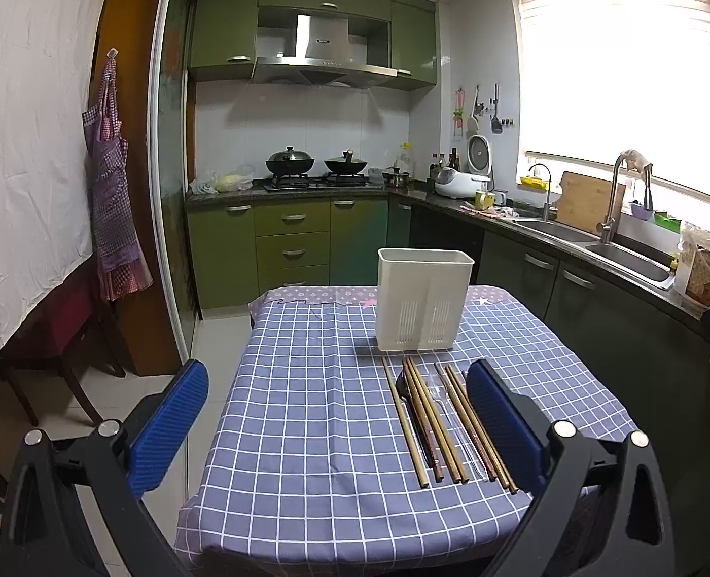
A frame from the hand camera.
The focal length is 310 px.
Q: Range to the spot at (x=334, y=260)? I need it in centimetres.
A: 206.1
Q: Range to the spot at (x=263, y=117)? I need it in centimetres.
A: 197.5
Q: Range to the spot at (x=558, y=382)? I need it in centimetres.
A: 42.3
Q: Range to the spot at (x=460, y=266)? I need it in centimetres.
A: 45.0
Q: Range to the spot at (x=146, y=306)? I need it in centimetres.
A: 120.5
